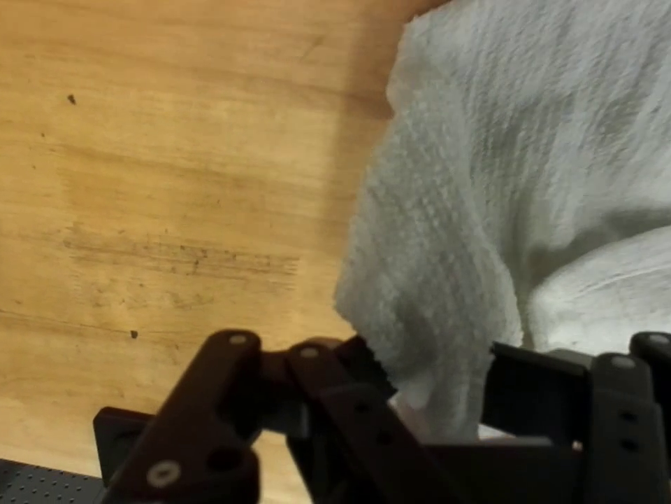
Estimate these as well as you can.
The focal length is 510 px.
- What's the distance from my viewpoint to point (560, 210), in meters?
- It's about 0.228 meters away.
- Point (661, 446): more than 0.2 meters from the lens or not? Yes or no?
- no
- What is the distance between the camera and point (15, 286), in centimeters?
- 31.3 centimeters from the camera.
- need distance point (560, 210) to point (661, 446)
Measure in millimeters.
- 157 millimeters or so.
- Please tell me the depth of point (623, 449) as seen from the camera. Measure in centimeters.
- Somewhere near 8.6 centimeters.
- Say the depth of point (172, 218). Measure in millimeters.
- Roughly 276 millimeters.
